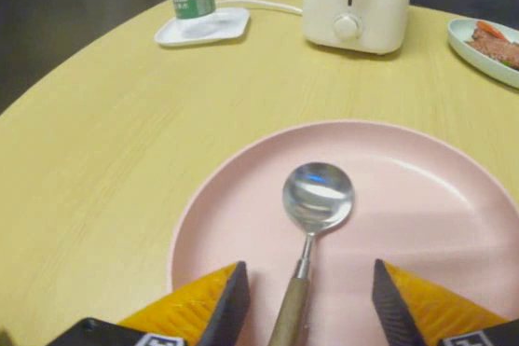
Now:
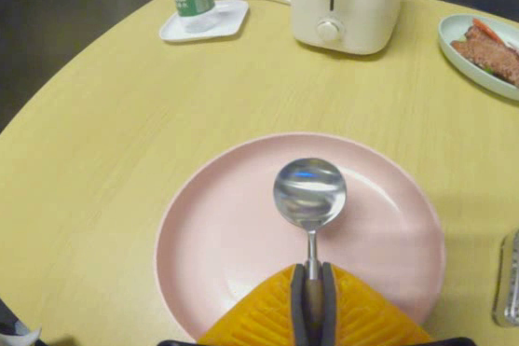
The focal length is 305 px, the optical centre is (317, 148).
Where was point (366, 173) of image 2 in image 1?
[416, 163]
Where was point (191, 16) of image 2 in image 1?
[191, 19]
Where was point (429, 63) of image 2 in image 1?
[443, 63]
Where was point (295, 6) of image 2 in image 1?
[308, 5]
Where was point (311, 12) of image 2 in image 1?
[327, 8]
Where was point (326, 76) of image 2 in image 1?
[345, 74]
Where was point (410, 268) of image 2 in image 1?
[486, 251]
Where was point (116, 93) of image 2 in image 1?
[108, 96]
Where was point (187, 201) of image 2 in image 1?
[209, 203]
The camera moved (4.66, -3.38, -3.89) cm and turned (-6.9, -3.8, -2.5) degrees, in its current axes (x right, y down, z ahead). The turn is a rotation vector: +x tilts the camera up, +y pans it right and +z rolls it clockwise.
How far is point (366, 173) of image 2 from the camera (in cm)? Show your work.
Same point in image 1: (416, 163)
Lens distortion: small
Without the rotation = (416, 163) rotated by (6.9, 3.8, 2.5) degrees = (439, 131)
Shift in x = 439 − 366 = 73 px
Pixels from centre = 439 − 317 = 122 px
Depth = (focal length × move right − pixels from centre × move ahead) ÷ shift = (305 × 4.66 − 122 × (-3.89)) ÷ 73 = (1421.3 − (-474.58)) ÷ 73 = 1895.88 ÷ 73 = 26.0 cm
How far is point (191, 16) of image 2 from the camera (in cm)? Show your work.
Same point in image 1: (191, 19)
Lens distortion: too large to triangulate
Depth by eye ≈ 39.6 cm
